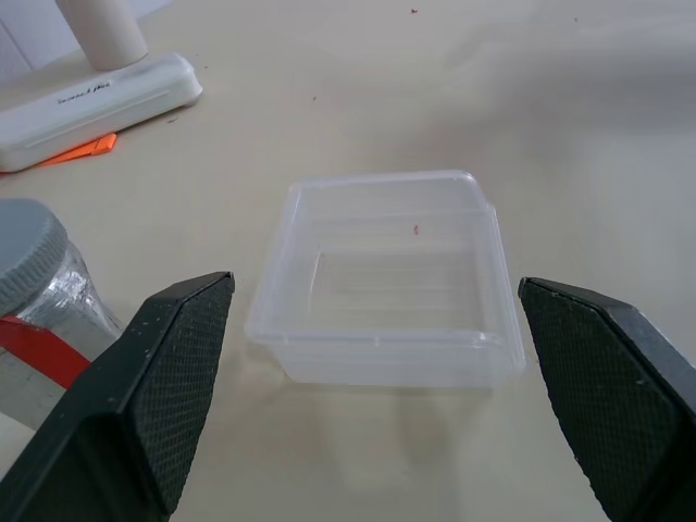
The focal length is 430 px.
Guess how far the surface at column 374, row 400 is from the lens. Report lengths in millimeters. Roughly 182 mm
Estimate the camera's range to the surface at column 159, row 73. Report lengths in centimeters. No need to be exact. Roughly 36 cm
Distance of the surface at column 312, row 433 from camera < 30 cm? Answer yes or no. Yes
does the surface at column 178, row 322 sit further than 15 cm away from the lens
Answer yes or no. No
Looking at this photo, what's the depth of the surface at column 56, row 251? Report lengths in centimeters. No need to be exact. Roughly 13 cm
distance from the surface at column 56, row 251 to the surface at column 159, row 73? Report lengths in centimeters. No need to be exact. Roughly 29 cm
